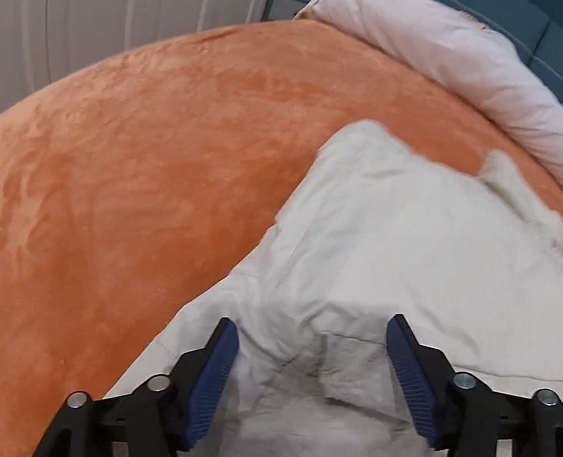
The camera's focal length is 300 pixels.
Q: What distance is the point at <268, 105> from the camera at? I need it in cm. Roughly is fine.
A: 31 cm
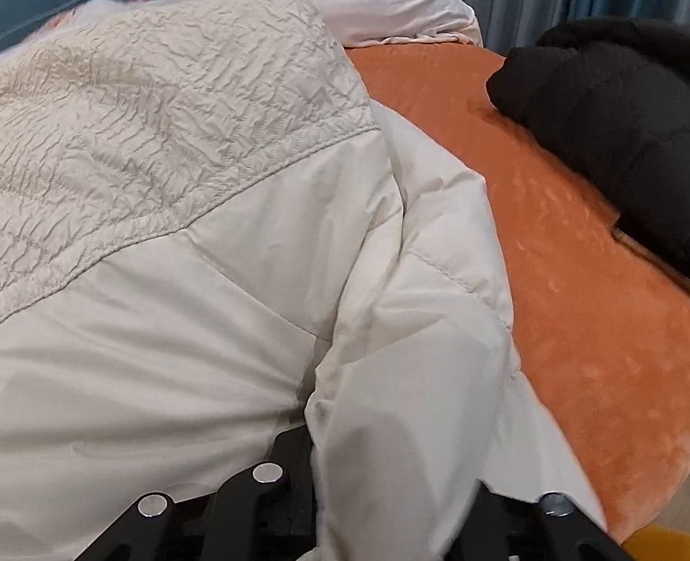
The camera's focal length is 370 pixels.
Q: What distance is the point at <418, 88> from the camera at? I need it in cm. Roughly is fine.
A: 55 cm
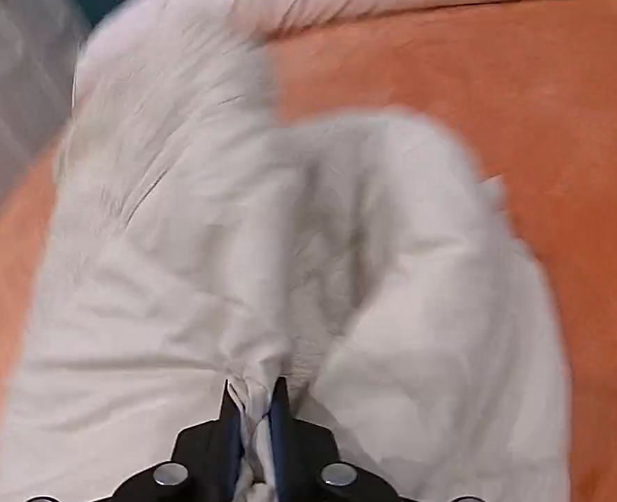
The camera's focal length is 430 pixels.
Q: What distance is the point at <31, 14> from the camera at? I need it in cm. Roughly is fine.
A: 155 cm
